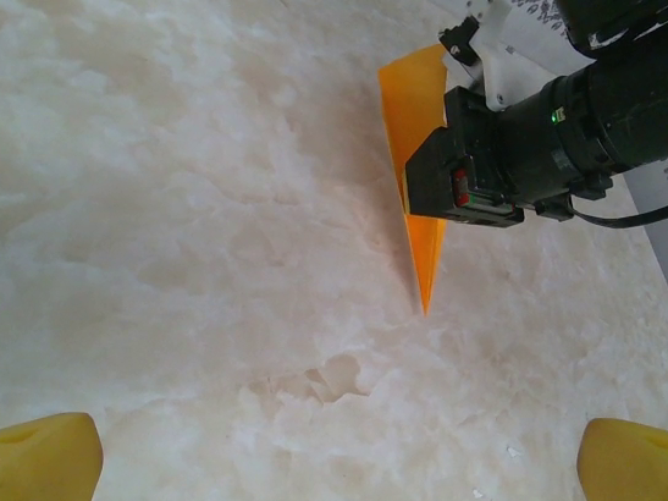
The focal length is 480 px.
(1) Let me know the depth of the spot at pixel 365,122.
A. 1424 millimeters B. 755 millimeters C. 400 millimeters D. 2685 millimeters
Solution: C
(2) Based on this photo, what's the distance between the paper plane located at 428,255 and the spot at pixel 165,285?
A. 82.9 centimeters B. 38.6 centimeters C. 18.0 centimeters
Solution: C
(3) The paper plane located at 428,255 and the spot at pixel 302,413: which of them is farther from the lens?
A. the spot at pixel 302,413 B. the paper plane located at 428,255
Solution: B
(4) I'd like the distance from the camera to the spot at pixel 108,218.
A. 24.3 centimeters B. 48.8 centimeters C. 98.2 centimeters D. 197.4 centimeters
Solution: A
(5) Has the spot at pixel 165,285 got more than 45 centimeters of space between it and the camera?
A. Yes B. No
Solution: B
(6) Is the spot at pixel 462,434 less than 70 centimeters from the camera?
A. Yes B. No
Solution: A
